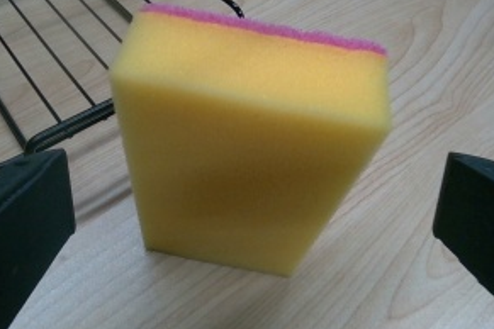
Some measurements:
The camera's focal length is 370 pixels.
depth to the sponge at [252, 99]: 8.9 cm.
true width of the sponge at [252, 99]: 6.7 cm.
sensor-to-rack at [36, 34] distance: 25.5 cm.
